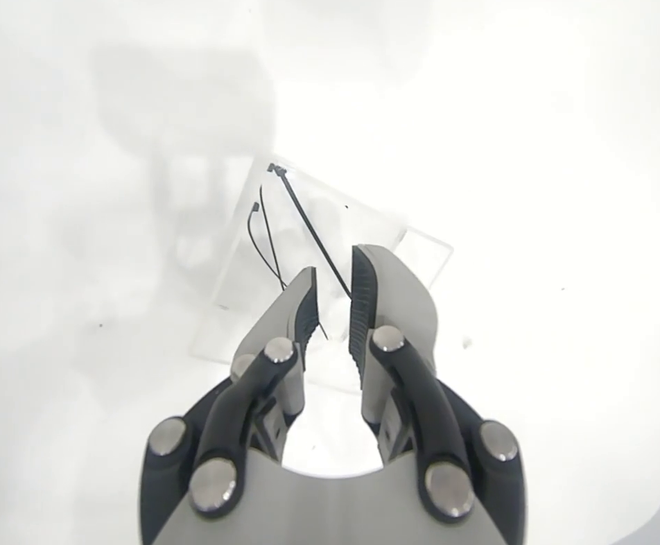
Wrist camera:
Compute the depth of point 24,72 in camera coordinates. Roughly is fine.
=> 12 centimetres
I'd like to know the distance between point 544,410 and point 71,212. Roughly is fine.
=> 37 centimetres
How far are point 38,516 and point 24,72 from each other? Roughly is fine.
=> 26 centimetres
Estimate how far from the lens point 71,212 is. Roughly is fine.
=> 14 centimetres
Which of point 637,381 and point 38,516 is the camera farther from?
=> Point 637,381
